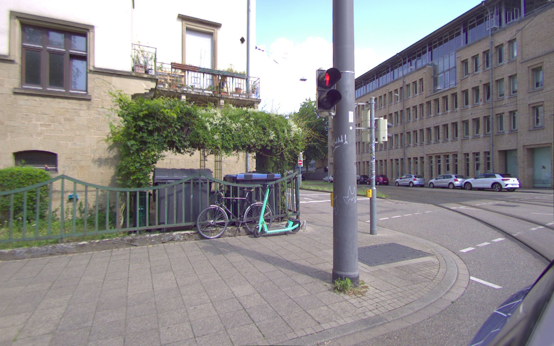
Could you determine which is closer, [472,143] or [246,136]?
[246,136]

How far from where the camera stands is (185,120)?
259 inches

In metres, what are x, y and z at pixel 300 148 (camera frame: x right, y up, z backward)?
(0.72, 0.56, -7.63)

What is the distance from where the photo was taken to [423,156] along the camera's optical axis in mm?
37902

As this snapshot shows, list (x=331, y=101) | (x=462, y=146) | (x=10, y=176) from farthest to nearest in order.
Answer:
(x=462, y=146) → (x=10, y=176) → (x=331, y=101)

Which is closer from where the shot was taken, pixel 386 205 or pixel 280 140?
pixel 280 140

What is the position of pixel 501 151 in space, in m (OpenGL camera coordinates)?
(22.42, 1.71, -28.09)

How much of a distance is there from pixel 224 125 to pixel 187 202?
1996 mm

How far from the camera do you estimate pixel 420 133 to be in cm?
3799

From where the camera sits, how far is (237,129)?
711 centimetres

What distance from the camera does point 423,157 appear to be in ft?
124

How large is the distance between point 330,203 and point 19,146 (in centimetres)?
1234

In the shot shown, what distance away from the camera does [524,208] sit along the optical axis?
11.7 metres

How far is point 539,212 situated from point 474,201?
4048mm

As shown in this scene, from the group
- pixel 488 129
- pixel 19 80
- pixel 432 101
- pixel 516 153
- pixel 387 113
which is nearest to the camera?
pixel 19 80

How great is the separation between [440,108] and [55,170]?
38016 millimetres

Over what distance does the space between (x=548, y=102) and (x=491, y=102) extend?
5.10 m

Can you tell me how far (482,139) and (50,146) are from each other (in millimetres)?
35521

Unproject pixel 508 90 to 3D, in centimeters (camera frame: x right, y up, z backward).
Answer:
(2242, 729, -2726)

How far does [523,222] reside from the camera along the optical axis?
8.45 metres

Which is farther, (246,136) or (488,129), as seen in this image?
(488,129)

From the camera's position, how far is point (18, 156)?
26.4ft

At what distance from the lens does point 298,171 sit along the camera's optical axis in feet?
23.9
